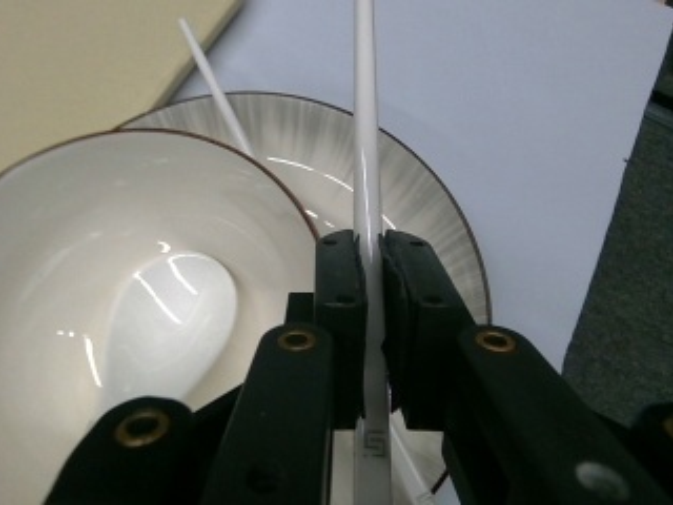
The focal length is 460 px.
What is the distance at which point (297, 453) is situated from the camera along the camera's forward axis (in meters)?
0.052

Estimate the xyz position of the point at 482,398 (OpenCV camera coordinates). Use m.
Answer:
(0.020, 0.020, 0.063)

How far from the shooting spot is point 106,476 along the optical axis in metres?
0.051

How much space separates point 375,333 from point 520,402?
0.044 meters

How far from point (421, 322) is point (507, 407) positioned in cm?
2.3

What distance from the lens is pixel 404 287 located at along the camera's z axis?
0.087m

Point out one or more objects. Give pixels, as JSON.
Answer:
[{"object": "long white chopstick", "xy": [364, 127]}, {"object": "white bowl", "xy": [11, 253]}, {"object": "striped plate", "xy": [411, 167]}, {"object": "white spoon", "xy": [169, 306]}]

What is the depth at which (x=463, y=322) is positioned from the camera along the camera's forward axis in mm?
79

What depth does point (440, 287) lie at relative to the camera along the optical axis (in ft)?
0.278

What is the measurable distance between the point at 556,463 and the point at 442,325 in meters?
0.031

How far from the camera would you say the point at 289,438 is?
54 mm

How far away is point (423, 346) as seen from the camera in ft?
0.260

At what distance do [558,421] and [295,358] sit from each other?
3.6 centimetres

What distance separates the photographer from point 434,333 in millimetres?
79

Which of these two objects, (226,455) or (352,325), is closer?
(226,455)

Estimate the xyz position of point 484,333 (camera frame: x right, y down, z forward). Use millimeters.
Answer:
(24, 13, 75)
